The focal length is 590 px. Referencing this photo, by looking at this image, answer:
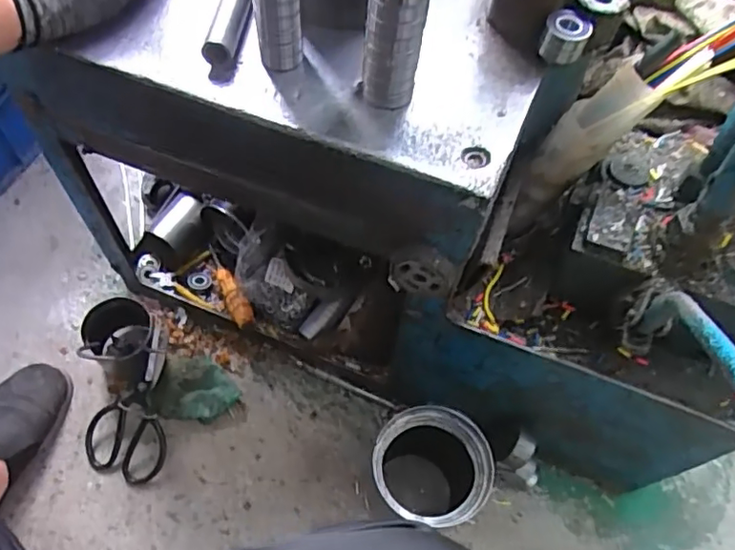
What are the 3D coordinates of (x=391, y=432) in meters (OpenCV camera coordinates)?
(0.024, 0.165, 0.607)

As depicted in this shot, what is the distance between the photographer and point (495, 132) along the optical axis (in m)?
0.44

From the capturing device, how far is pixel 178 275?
2.765ft

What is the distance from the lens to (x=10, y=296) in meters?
0.84

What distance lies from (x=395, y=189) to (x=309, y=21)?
0.540 ft

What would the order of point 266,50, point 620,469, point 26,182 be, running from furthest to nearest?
point 26,182, point 620,469, point 266,50

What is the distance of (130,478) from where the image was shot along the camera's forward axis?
712mm

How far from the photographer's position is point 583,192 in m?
0.54

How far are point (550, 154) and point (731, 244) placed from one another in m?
0.16

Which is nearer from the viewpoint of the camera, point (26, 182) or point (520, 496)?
point (520, 496)

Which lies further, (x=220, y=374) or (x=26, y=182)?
(x=26, y=182)

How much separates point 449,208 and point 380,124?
0.08m

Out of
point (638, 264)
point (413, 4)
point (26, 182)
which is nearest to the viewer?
point (413, 4)

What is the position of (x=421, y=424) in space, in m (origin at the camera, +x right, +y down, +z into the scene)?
(0.056, 0.161, 0.622)

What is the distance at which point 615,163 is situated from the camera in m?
0.54

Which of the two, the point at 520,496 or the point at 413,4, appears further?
the point at 520,496

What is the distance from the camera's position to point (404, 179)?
42.9 cm

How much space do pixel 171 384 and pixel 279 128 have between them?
0.46 metres

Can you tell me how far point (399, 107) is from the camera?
17.66 inches

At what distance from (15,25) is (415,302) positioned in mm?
394

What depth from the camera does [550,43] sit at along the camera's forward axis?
472 mm

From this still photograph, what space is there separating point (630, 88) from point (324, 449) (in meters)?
0.53

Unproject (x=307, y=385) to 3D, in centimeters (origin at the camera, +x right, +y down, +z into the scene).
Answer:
(-8.3, 15.3, 79.3)
